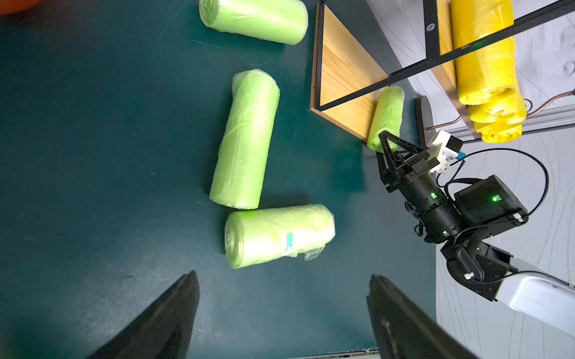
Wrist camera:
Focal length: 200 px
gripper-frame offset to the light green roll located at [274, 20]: Left: 0.5 in, up: 5.3 in and forward: 9.3 in.
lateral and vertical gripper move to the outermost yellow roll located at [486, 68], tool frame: Right: 8.1 in and up: 3.4 in.
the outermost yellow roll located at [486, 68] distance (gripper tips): 11.0 in.
